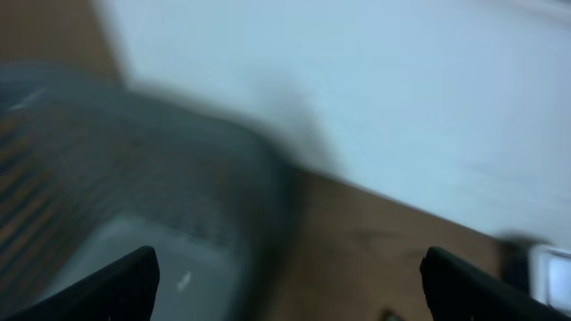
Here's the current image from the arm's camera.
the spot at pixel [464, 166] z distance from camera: 428mm
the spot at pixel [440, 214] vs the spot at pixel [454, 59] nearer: the spot at pixel [454, 59]
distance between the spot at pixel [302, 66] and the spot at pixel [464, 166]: 281mm
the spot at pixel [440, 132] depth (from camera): 400mm
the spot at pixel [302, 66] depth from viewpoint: 408mm
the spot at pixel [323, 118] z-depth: 461mm
